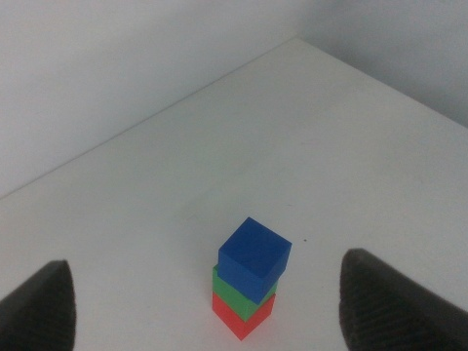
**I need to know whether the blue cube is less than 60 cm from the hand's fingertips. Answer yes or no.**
yes

